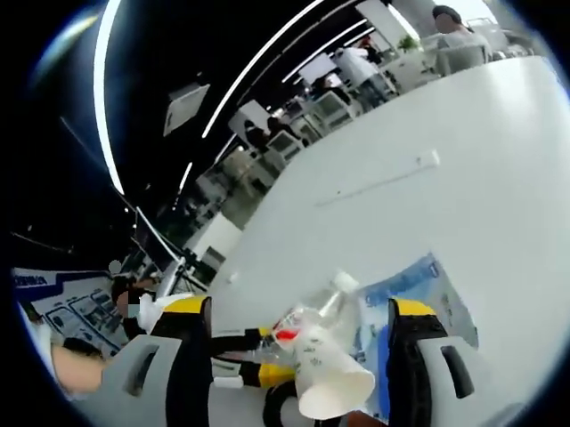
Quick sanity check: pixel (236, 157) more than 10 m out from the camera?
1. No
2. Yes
1. No
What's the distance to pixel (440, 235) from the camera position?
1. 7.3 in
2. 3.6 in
1. 7.3 in
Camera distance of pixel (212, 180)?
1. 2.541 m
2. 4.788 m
2. 4.788 m
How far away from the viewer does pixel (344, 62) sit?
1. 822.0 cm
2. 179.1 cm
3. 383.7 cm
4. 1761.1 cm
2. 179.1 cm
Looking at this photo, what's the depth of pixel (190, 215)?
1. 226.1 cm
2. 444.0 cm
2. 444.0 cm
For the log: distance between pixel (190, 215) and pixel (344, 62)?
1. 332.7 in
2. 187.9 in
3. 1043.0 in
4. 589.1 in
2. 187.9 in
